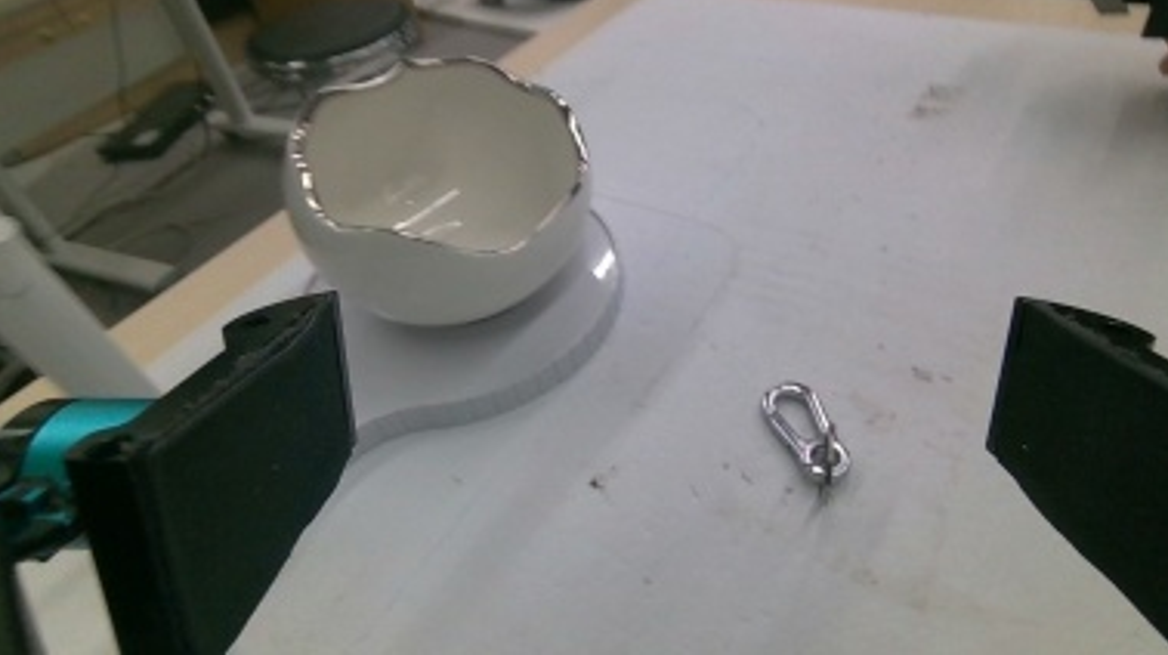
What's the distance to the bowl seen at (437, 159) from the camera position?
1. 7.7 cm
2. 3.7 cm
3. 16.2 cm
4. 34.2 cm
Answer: 4
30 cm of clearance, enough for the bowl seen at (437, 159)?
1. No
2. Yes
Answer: 2
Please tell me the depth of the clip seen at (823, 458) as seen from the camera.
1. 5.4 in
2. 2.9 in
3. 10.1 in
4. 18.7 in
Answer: 3
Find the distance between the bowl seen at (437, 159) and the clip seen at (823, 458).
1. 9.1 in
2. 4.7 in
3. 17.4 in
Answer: 1
